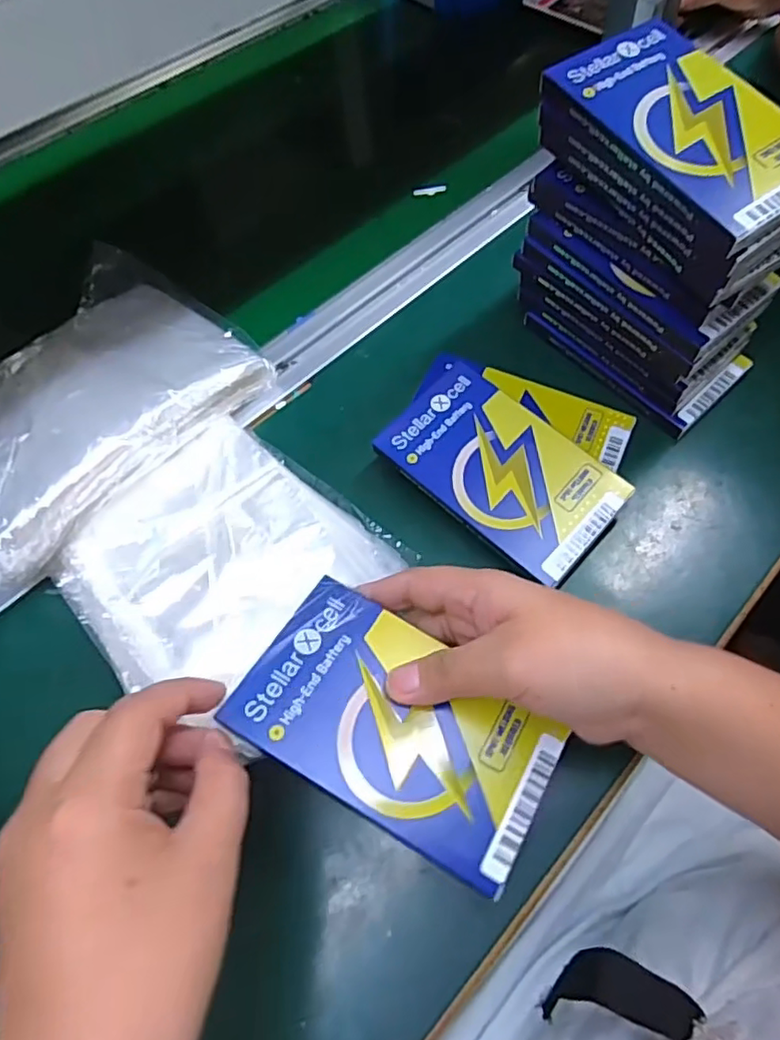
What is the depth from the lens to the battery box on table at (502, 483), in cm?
35.7
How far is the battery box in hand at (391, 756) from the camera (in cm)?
26.5
